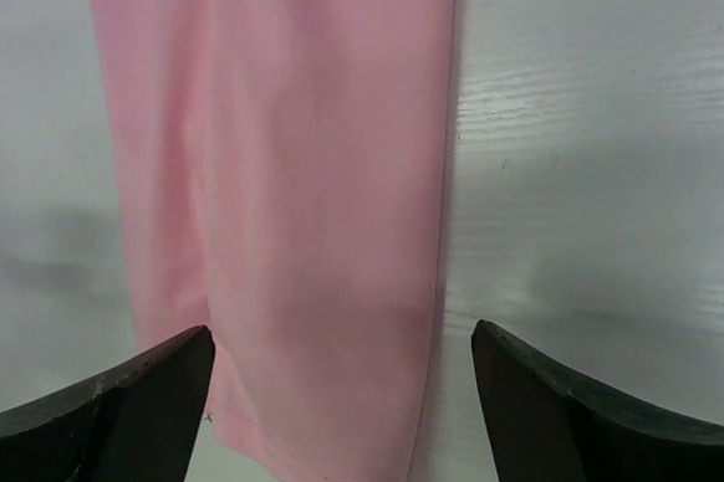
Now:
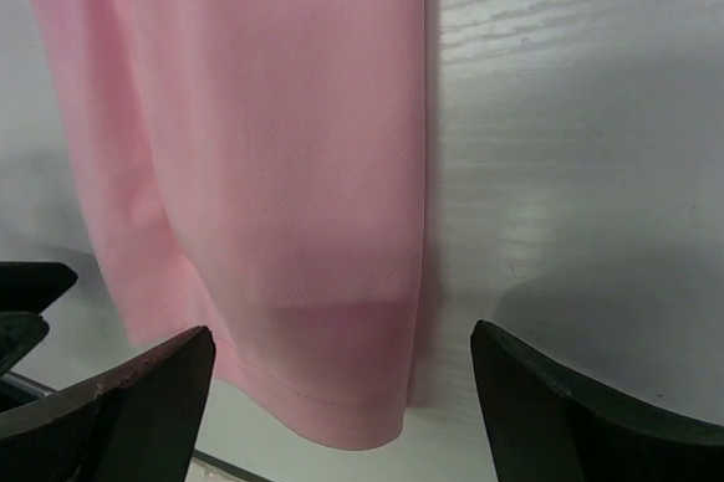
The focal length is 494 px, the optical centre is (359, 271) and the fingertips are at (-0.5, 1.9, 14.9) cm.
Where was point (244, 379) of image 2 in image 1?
[266, 456]
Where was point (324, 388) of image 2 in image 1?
[339, 471]
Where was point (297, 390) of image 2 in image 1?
[314, 470]
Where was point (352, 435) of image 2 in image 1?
out of view
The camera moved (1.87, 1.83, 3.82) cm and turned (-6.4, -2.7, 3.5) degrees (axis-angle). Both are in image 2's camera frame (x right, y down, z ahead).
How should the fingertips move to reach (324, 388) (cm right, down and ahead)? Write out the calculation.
Same point in image 1: (339, 471)
Lens distortion: small
Corrected for the turn = (339, 471) rotated by (6.4, 2.7, -3.5) degrees = (373, 409)
Shift in x = 373 - 324 = 49 px
Pixels from centre = 373 - 359 = 14 px
Depth = (focal length · move right - pixels from centre · move ahead) / shift = (494 · 1.87 - 14 · 3.82) / 49 = (923.78 - 53.48) / 49 = 870.3 / 49 = 17.8 cm
Right of the camera = (x - centre x) · depth / focal length = (324 - 359) · 17.8 / 494 = -1.3 cm
Down from the camera = (y - centre y) · depth / focal length = (388 - 271) · 17.8 / 494 = 4.2 cm
From the fingertips = (right, down, depth) - fingertips = (-1.3, 4.2, 17.8) - (-0.5, 1.9, 14.9) = (-0.8, 2.3, 2.9) cm
Between the fingers? no
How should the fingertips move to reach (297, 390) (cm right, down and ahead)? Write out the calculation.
Same point in image 1: (314, 470)
Lens distortion: small
Corrected for the turn = (314, 470) rotated by (6.4, 2.7, -3.5) degrees = (349, 410)
Shift in x = 349 - 297 = 52 px
Pixels from centre = 349 - 359 = -10 px
Depth = (focal length · move right - pixels from centre · move ahead) / shift = (494 · 1.87 - (-10) · 3.82) / 52 = (923.78 - (-38.2)) / 52 = 961.98 / 52 = 18.5 cm
Right of the camera = (x - centre x) · depth / focal length = (297 - 359) · 18.5 / 494 = -2.3 cm
Down from the camera = (y - centre y) · depth / focal length = (390 - 271) · 18.5 / 494 = 4.5 cm
From the fingertips = (right, down, depth) - fingertips = (-2.3, 4.5, 18.5) - (-0.5, 1.9, 14.9) = (-1.8, 2.6, 3.6) cm
Between the fingers? no
